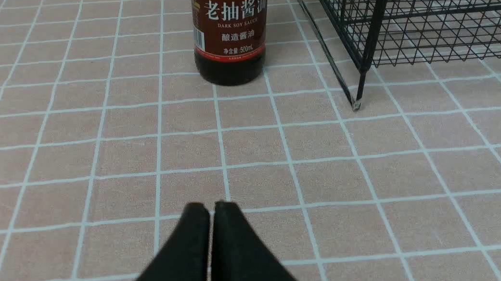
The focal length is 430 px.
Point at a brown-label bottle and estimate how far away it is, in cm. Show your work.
Pixel: (229, 19)
Edge pixels: (192, 16), (266, 16)
Apparent size = 266 - 192 = 74 px
Physical size ≈ 6.3 cm
Depth = focal length * physical size / apparent size = 430 * 6.3 / 74 = 36.6 cm
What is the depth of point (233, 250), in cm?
8.8
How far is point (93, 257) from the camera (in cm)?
27.8
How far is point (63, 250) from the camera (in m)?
0.283
